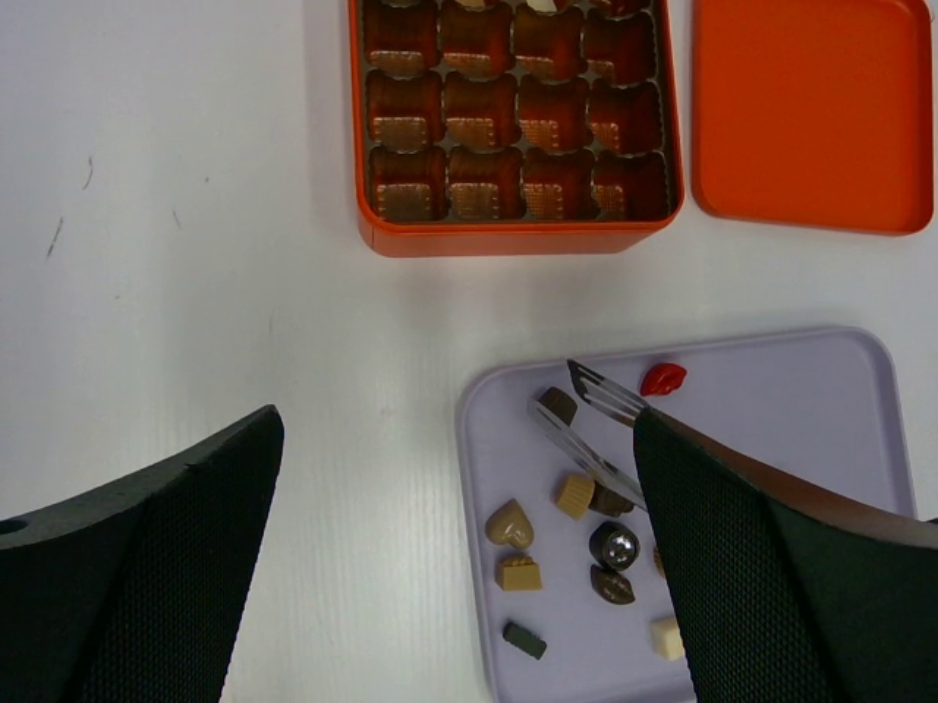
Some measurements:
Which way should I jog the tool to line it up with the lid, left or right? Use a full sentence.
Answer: Aligning the TCP with the lid requires a shift to the right.
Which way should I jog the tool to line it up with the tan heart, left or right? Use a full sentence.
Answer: Aligning the TCP with the tan heart requires a shift to the right.
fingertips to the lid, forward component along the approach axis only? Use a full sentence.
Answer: The approach depth from the fingertips to the lid is about 32.5 centimetres.
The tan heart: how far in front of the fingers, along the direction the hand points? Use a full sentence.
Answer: The gripper's remaining advance to be level with the tan heart is 5.8 centimetres.
